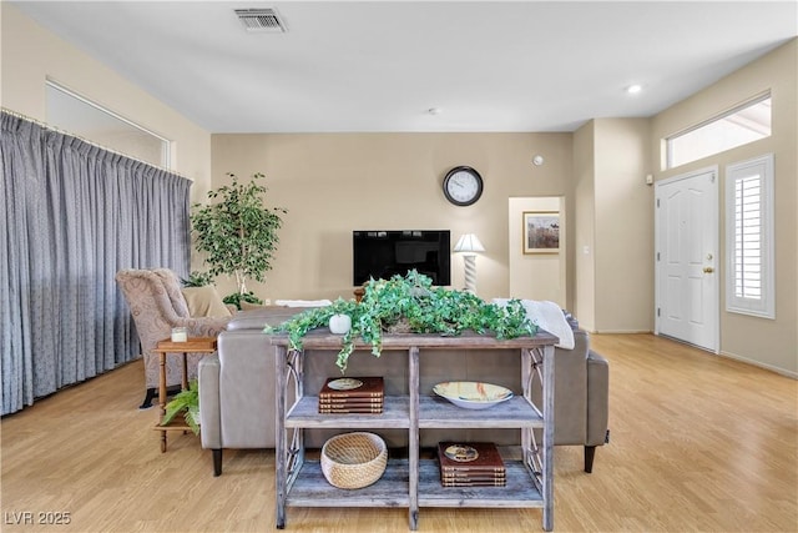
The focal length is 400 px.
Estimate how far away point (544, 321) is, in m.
1.87
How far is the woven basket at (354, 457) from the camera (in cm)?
176.0
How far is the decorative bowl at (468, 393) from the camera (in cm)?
173.0
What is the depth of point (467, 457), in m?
1.71
